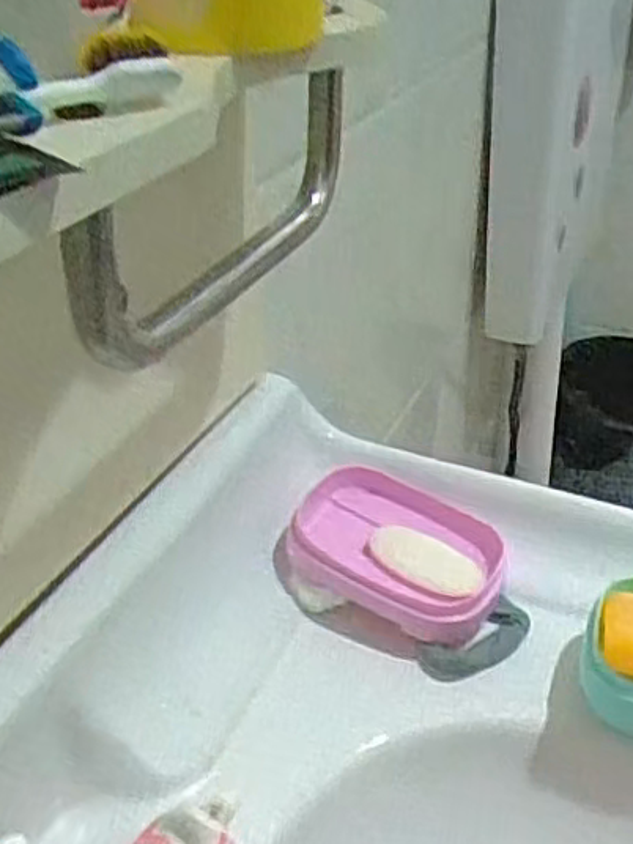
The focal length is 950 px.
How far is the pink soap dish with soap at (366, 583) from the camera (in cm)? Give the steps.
Edge pixels: (299, 504), (497, 602)
Real size ≈ 12.5 cm
Size in the image = √((497 - 299)² + (602 - 504)²) = 221 px
Depth = focal length · real size / size in the image = 950 · 12.5 / 221 = 53.7 cm
